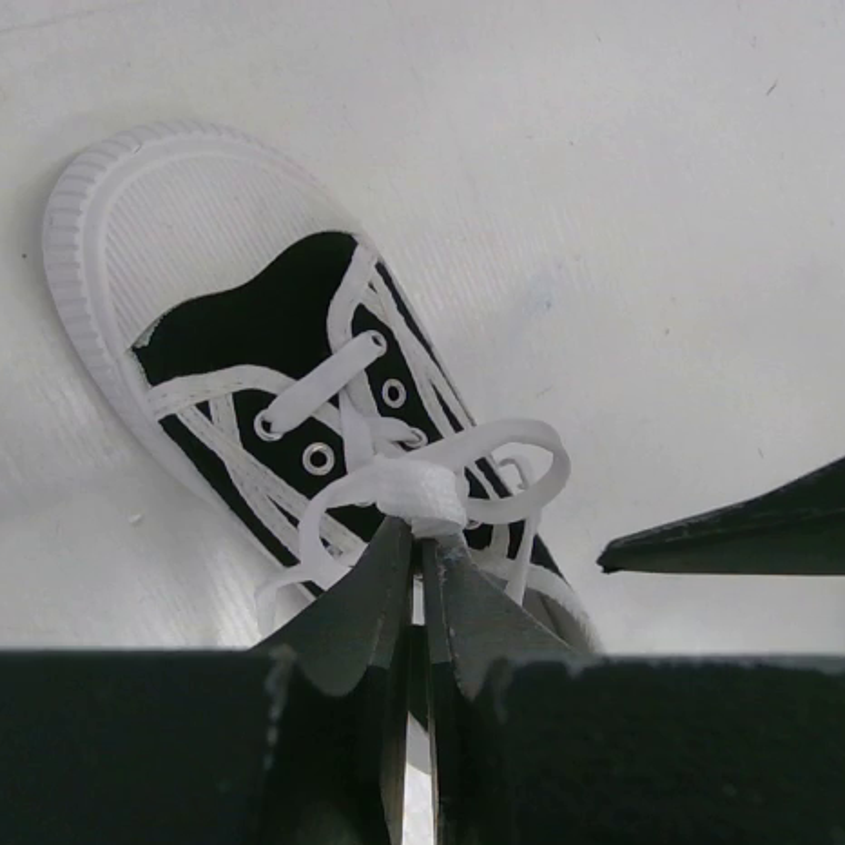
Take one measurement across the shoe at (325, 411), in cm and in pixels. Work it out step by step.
Actual size ≈ 8.2 cm
Edge pixels: (223, 508), (419, 324)
Apparent size = √((419 - 223)² + (508 - 324)²) = 269 px
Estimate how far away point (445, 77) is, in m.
0.272
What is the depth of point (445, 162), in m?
0.274
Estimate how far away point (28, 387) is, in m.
0.201
